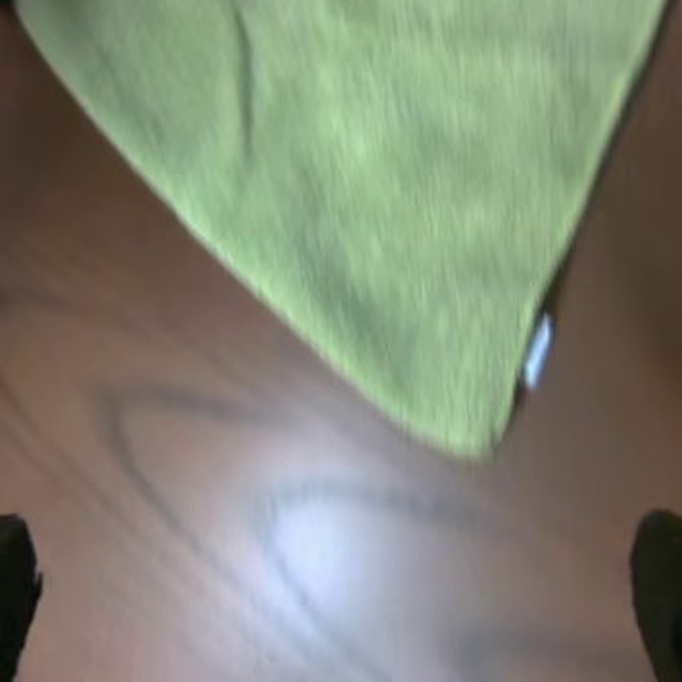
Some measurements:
<question>Give me the side offset to the cloth at (362, 131), measured from the fingertips.</question>
<answer>right: 14 mm</answer>
<question>From the camera's perspective on the wrist, up or down to point at the cloth at (362, 131)?</question>
<answer>up</answer>
<question>What is the remaining forward travel for the fingers to reach the cloth at (362, 131)?</question>
<answer>189 mm</answer>
